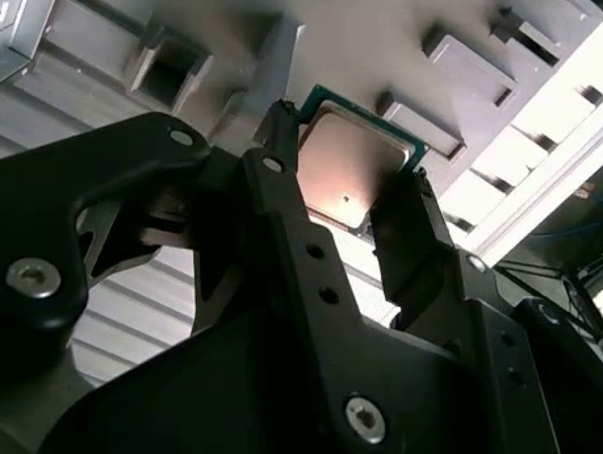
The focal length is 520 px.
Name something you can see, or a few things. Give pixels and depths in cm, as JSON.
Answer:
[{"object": "cpu", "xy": [350, 155], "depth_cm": 14.7}]

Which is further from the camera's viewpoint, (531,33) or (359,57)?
(359,57)

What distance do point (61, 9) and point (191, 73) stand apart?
0.315ft

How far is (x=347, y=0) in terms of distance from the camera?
11.11 inches

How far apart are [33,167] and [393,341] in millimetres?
65

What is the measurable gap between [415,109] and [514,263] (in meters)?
1.285

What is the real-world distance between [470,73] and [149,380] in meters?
0.279

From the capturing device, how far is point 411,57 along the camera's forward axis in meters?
0.300

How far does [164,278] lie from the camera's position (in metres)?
0.415

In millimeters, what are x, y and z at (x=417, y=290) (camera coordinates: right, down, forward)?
(28, 15, 126)

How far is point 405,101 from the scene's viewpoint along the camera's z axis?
0.316 metres

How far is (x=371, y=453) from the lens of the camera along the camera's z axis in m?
0.061

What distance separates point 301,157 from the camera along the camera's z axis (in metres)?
0.145

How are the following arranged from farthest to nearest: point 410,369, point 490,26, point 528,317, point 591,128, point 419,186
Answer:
point 591,128
point 490,26
point 419,186
point 528,317
point 410,369

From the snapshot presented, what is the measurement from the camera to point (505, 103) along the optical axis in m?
0.302

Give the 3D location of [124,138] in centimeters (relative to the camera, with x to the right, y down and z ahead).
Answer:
(-3.4, -1.7, 9.9)

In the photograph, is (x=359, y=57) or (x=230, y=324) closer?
(x=230, y=324)

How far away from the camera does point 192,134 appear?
111 mm
